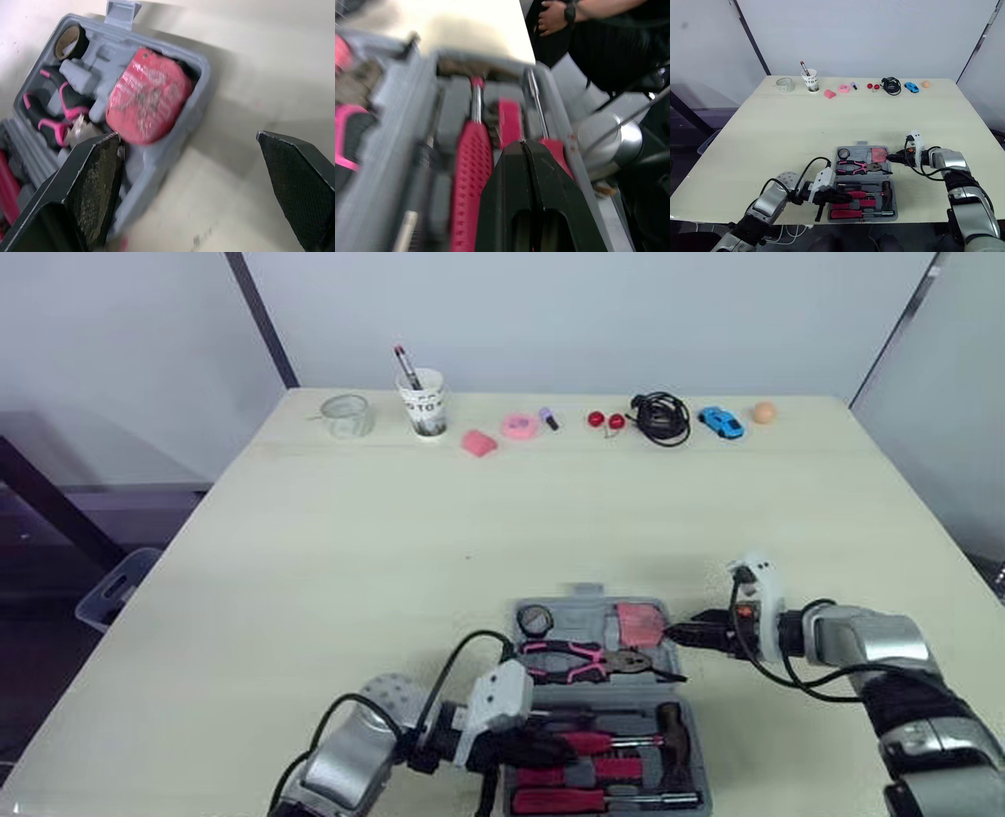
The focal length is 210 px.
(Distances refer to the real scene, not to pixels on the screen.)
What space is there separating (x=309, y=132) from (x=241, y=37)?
0.064 meters

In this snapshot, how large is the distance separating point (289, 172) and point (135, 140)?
8.1 centimetres

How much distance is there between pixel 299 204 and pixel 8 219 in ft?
0.726

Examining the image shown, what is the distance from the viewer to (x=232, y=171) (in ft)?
0.344

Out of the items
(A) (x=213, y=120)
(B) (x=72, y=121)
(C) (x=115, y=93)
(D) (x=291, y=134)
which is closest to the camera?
(D) (x=291, y=134)

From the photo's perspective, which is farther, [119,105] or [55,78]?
[55,78]

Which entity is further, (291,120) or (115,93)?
(115,93)

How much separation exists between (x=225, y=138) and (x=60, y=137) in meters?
0.126

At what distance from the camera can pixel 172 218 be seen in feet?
0.380

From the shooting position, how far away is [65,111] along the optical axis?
0.166m

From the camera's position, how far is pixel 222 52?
0.400 ft

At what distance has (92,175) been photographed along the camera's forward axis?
0.226 ft

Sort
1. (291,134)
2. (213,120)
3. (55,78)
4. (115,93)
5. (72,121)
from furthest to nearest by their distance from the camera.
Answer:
(55,78)
(72,121)
(115,93)
(213,120)
(291,134)

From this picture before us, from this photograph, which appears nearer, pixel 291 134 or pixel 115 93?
pixel 291 134

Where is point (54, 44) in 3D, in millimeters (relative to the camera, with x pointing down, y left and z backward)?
(-83, 116, -211)

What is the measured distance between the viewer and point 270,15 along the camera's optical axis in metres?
0.114

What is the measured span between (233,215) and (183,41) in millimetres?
110

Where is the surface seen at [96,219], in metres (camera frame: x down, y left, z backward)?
(0.032, 0.025, -0.071)

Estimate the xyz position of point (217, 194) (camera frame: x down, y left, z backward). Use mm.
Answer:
(35, -25, -106)

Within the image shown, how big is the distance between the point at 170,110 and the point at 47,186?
71 mm

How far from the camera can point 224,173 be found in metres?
0.107

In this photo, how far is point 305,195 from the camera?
6.6 centimetres

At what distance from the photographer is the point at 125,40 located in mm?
152
